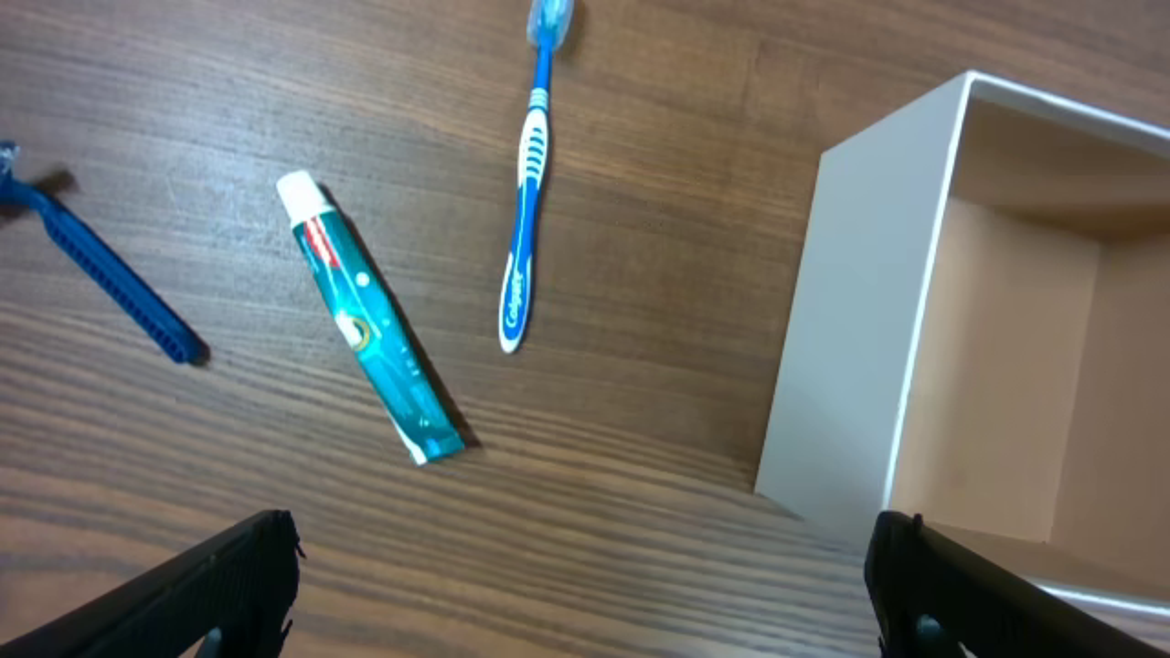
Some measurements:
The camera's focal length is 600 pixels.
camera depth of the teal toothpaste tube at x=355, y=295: 26.4 cm
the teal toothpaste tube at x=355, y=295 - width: 2.5 cm
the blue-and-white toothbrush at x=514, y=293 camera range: 28.3 cm
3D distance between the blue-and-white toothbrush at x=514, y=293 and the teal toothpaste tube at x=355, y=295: 7.1 cm
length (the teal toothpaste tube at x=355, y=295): 14.4 cm
